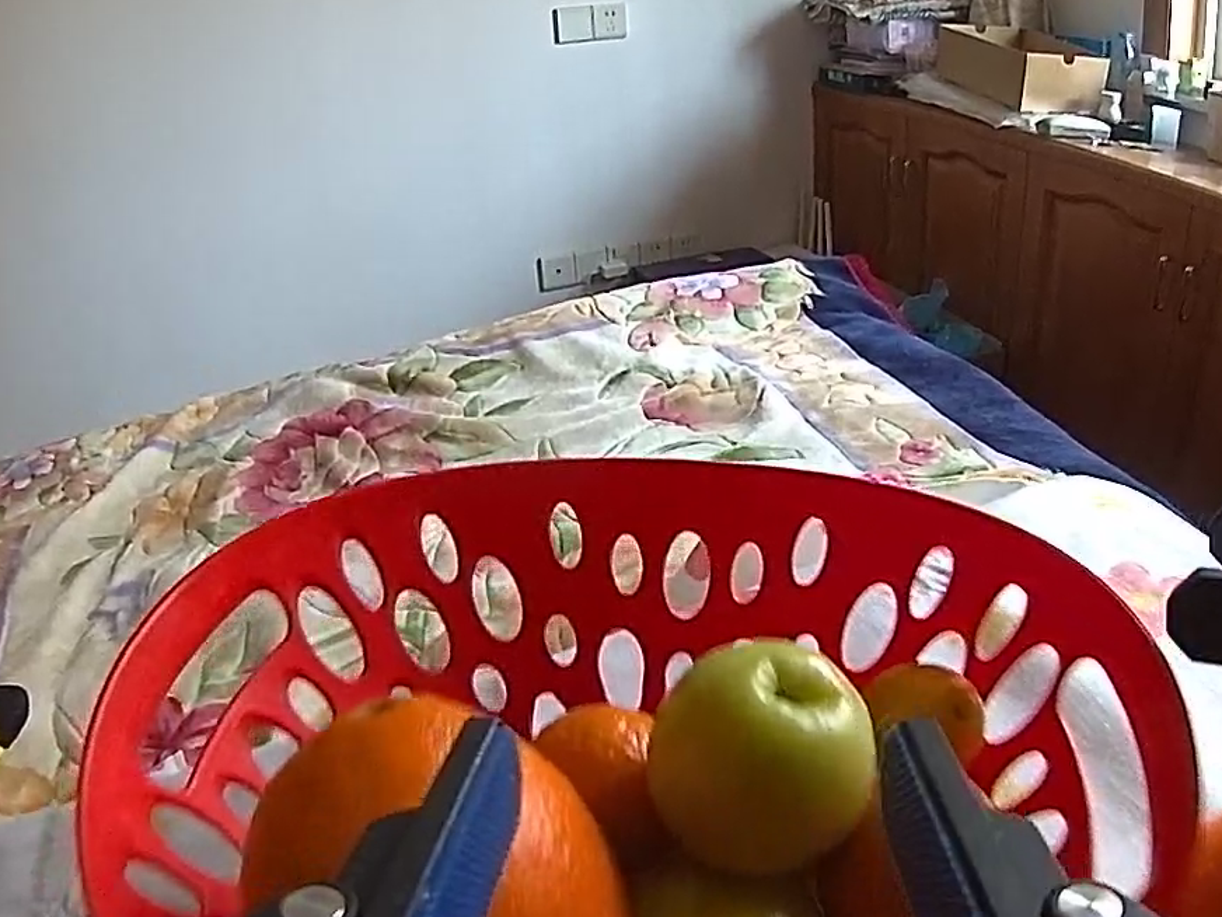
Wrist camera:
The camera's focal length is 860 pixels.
1. If I poke the red basket seen at (x=1116, y=626) on its left side, will it slide toward the centre of the photo?
no
2. Which side edge, left or right, would the red basket seen at (x=1116, y=626) leave the frame through if it took the longest horizontal path out?
left
